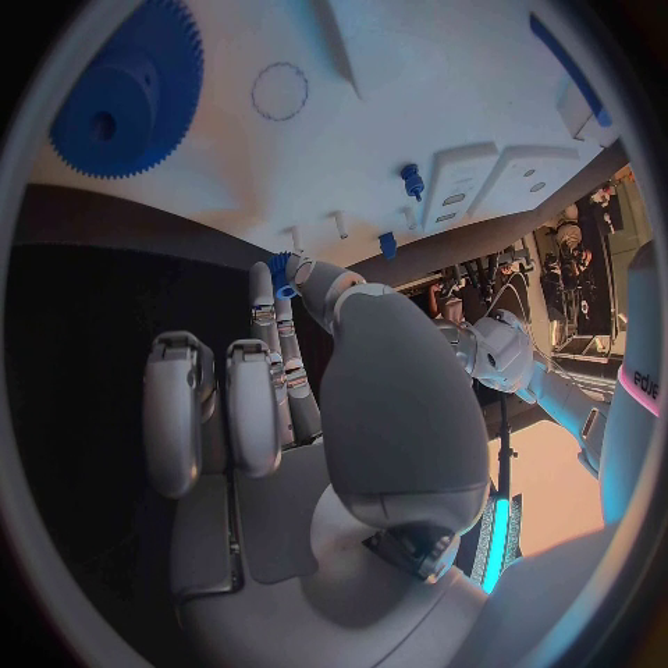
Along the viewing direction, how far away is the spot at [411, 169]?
It's about 112 millimetres away.
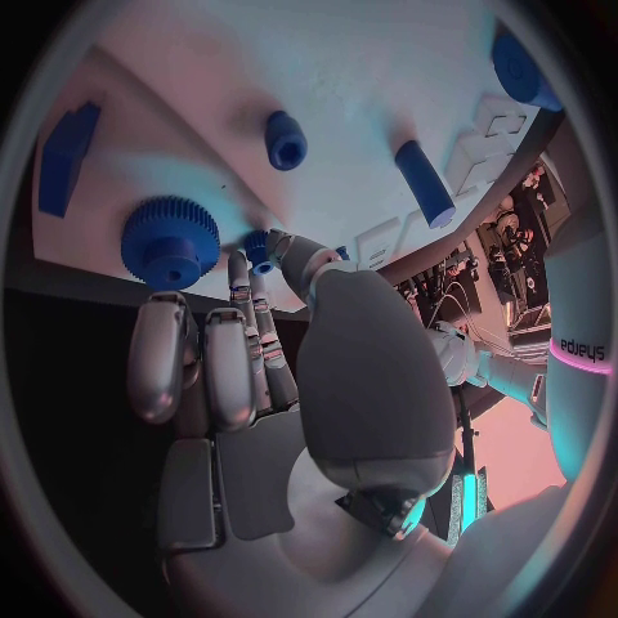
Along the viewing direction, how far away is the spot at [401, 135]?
It's about 66 millimetres away.
